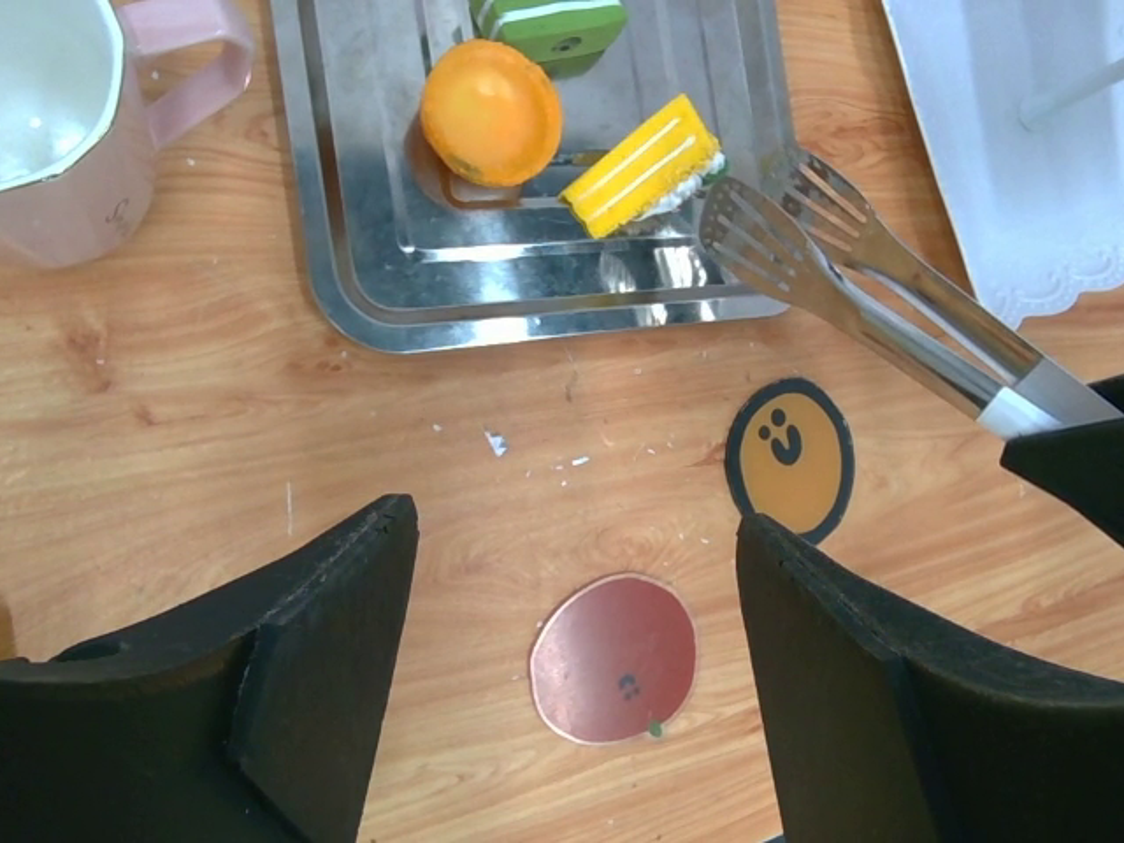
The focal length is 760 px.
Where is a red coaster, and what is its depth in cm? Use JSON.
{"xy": [613, 648], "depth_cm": 36.5}
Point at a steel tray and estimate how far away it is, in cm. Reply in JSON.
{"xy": [438, 276], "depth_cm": 34.4}
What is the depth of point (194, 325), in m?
0.307
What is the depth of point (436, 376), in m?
0.342
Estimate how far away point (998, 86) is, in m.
0.479
